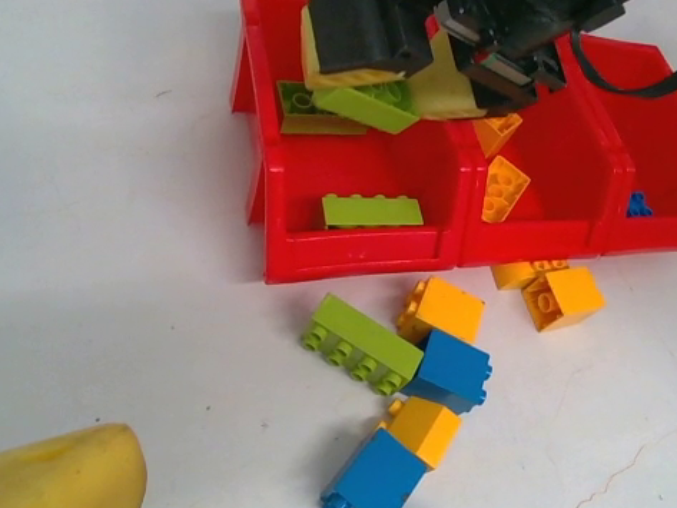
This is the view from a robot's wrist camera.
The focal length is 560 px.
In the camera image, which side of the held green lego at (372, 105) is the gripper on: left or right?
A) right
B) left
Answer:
A
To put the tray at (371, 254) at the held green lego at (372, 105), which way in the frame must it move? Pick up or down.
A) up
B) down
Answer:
A
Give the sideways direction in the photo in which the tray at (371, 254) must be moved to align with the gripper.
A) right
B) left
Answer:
A
